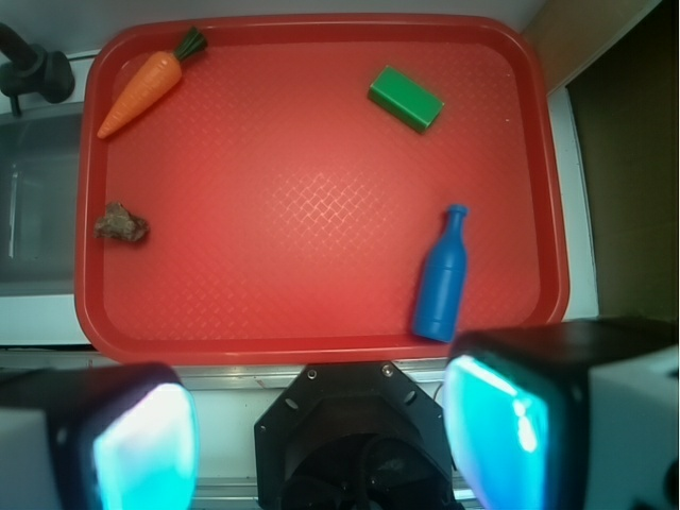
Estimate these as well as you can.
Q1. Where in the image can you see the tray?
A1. (319, 346)

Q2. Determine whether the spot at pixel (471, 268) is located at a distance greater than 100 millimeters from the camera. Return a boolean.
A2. True

